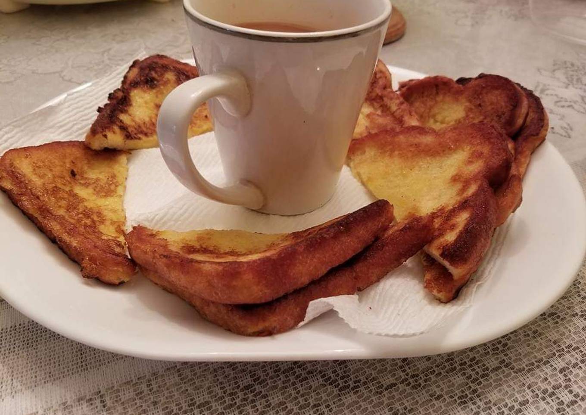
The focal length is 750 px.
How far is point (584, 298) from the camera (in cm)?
38.6
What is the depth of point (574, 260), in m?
0.36
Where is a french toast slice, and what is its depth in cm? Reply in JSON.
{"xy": [315, 289], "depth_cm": 33.5}
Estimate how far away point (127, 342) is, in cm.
31.3
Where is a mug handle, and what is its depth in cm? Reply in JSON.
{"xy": [180, 128], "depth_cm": 33.1}
